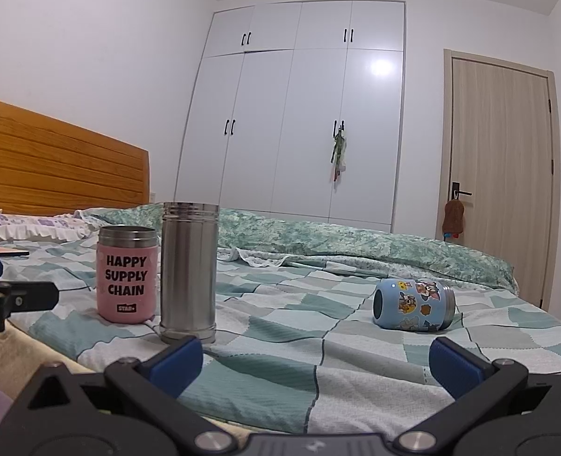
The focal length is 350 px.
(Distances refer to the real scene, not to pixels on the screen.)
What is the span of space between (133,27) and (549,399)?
8.734 feet

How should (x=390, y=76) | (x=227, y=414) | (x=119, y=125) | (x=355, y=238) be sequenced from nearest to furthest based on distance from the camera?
(x=227, y=414)
(x=355, y=238)
(x=119, y=125)
(x=390, y=76)

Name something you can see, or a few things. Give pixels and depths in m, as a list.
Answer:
- bed (316, 368): 0.251 m
- blue cup (413, 304): 0.472 m

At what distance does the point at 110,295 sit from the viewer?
375mm

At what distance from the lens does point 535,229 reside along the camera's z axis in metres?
1.930

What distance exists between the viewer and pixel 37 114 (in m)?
1.398

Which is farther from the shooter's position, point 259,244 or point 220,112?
point 220,112

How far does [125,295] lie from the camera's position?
1.241 ft

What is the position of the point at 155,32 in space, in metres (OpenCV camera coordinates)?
(-0.979, -1.482, 2.215)

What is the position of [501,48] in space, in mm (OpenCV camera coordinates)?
(1662, -1466, 2046)

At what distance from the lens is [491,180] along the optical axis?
2051 mm

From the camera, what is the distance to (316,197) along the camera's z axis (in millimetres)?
2433

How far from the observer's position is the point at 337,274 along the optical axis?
3.509 feet

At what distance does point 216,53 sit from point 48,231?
7.593 feet

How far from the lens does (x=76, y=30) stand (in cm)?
154.5

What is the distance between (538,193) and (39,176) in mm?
3053

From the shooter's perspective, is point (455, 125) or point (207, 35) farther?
point (207, 35)

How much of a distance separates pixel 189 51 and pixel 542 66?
2.907m
